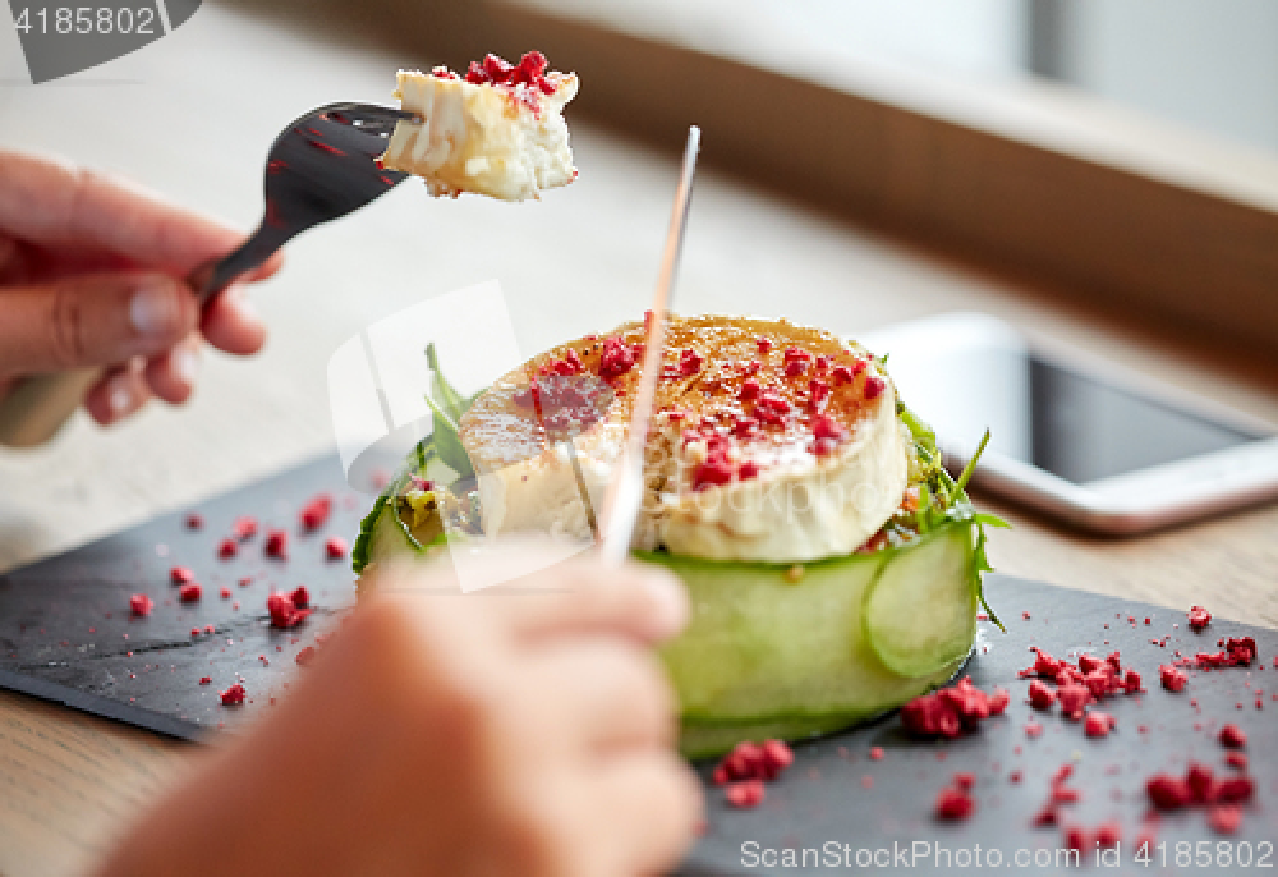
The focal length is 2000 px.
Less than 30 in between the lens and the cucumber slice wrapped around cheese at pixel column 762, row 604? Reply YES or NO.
YES
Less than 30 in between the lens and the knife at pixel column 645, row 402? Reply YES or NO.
YES
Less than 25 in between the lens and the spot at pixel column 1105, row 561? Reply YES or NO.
YES
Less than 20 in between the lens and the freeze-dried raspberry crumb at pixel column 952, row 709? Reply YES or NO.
YES
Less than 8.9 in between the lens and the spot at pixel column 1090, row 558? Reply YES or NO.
NO
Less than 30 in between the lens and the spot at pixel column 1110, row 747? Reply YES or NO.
YES
